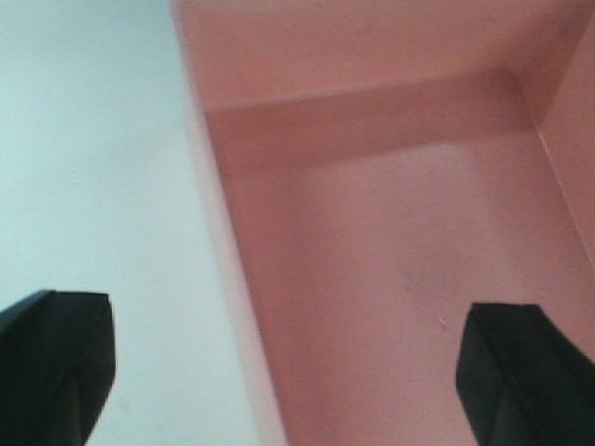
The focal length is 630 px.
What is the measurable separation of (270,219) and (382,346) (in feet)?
0.289

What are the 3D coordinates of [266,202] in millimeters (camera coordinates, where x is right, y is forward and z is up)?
(-17, 339, 11)

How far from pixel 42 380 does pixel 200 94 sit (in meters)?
0.252

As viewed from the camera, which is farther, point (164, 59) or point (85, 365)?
point (164, 59)

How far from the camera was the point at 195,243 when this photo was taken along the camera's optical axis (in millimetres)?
316

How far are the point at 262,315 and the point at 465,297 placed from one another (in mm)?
111

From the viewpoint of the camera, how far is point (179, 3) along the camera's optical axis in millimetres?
246

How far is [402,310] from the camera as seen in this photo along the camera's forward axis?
0.335 m

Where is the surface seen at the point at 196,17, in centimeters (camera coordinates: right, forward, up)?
(-4.2, 25.6, 8.5)

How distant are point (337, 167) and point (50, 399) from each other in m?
0.282

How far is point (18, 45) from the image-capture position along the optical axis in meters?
0.324

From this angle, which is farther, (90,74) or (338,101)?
(338,101)

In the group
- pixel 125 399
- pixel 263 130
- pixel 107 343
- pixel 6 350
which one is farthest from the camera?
pixel 263 130

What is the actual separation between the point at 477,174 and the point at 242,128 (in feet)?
0.457

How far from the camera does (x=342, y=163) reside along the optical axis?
1.178 ft

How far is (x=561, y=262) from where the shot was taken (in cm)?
35.6

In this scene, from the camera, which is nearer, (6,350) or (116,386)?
(6,350)

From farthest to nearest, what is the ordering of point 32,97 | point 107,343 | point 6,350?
point 32,97 → point 107,343 → point 6,350

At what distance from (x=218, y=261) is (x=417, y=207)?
12.0 cm

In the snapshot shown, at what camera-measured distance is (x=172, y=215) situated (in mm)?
317

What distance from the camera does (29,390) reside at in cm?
8.7

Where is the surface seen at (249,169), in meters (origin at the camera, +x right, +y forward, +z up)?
(-0.026, 0.342, 0.029)

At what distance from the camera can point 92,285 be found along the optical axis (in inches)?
11.70
